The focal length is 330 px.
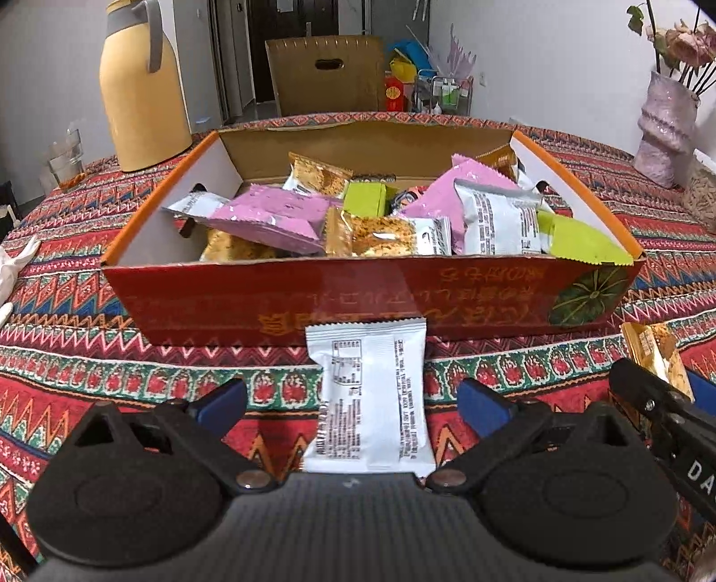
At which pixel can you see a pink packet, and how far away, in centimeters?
(269, 220), 18.1 centimeters

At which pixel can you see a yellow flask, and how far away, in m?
[139, 90], 0.355 m

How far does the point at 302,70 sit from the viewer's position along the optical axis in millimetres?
894

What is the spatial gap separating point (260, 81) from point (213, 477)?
4.980 meters

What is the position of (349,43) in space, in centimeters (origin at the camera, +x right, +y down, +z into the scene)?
(-1.1, -86.4, 89.2)

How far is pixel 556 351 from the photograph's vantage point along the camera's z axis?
189mm

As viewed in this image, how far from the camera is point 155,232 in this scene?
0.196 m

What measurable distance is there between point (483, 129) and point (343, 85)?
33.76 inches

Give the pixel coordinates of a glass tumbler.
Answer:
[67, 157]

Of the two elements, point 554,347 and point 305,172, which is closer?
point 554,347

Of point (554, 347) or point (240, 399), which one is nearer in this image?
point (240, 399)

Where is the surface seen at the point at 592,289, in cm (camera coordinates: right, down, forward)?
(14.4, -0.5, 16.3)

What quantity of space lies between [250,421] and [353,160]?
0.924 feet

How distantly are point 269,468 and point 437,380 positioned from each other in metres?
0.102

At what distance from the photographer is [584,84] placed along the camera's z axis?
0.739 m

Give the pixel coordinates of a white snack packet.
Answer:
(372, 399)

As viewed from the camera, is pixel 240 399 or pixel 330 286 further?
pixel 330 286

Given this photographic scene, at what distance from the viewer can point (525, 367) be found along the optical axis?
0.181 meters

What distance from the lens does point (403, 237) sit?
187 millimetres

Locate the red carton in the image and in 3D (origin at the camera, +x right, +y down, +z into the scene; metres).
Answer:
(358,291), at (0.003, -0.003, 0.159)

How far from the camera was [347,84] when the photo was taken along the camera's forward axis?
3.137 feet

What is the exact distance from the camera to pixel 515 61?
1.110m

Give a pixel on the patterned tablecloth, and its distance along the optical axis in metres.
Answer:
[90, 323], 0.208 metres
